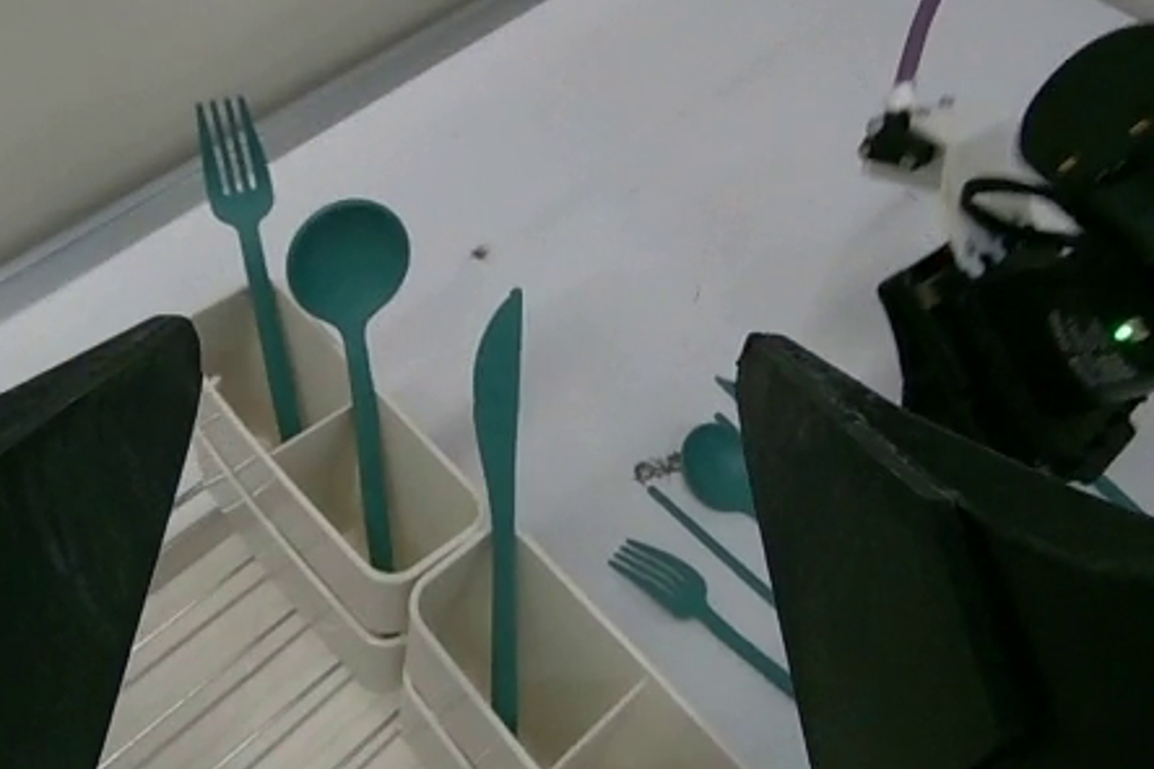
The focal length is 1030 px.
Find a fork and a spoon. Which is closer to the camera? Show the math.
Fork: at (230, 146), depth ≈ 35.9 cm
Spoon: at (716, 461), depth ≈ 51.4 cm
Depths: 35.9 < 51.4
Closer: fork
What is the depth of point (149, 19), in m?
0.587
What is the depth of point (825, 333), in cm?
58.3
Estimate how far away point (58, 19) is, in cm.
54.5
